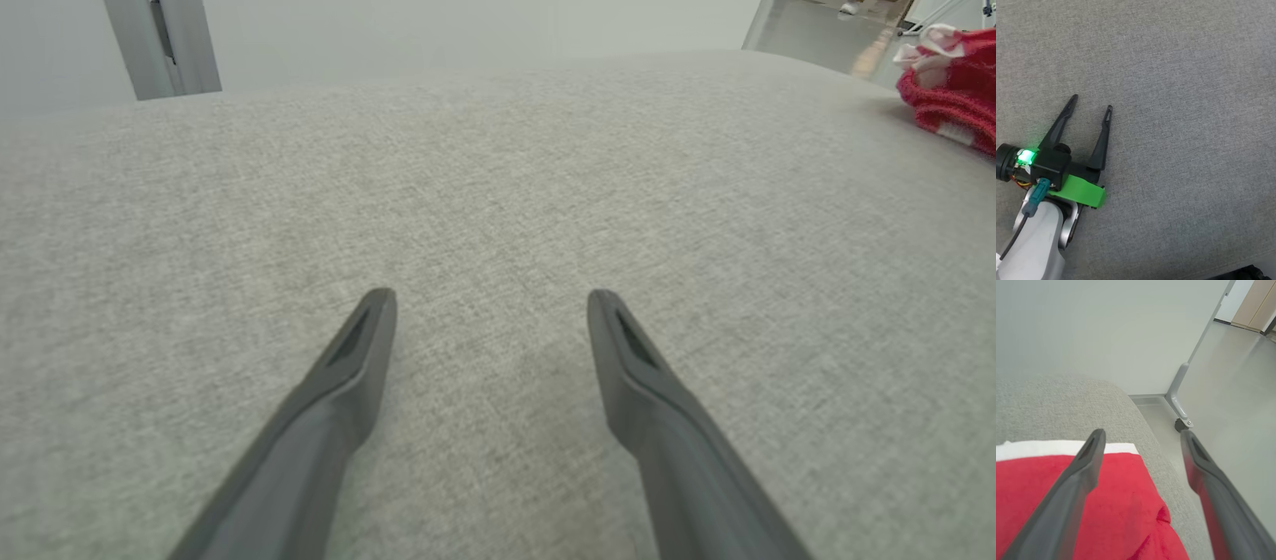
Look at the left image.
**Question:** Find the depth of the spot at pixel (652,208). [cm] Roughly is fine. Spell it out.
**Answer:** seventeen centimetres

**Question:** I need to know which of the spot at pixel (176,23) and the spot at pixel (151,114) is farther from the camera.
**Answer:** the spot at pixel (176,23)

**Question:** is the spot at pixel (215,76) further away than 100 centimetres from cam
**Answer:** no

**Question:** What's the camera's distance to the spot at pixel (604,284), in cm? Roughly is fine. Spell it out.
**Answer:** thirteen centimetres

